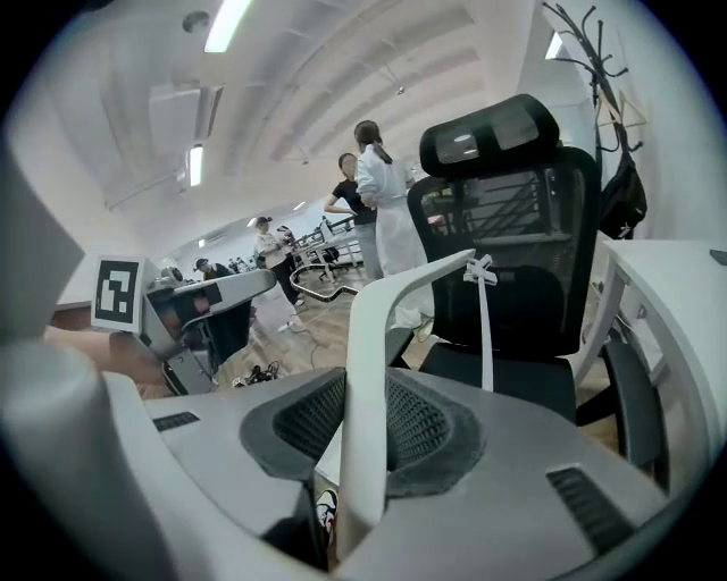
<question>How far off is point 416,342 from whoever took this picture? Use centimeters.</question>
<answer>124 cm.</answer>
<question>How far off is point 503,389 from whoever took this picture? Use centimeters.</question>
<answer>37 cm.</answer>
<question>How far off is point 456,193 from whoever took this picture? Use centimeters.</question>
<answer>43 cm.</answer>
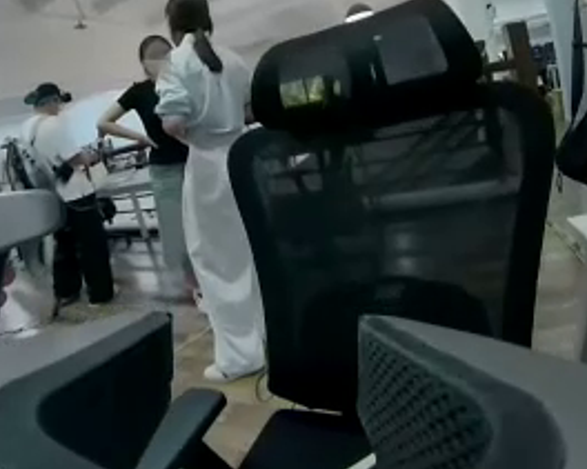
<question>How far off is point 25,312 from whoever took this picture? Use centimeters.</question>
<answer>221 cm.</answer>
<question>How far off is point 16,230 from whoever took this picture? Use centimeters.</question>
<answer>13 cm.</answer>
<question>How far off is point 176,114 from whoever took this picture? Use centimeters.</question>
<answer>104 cm.</answer>
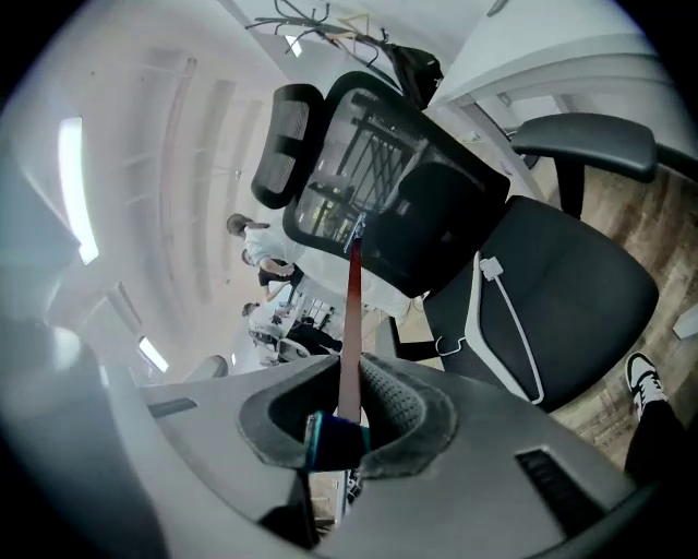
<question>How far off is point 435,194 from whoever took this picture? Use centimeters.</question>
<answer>38 cm.</answer>
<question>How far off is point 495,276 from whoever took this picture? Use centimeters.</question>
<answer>35 cm.</answer>
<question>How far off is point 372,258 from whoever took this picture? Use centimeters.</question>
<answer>51 cm.</answer>
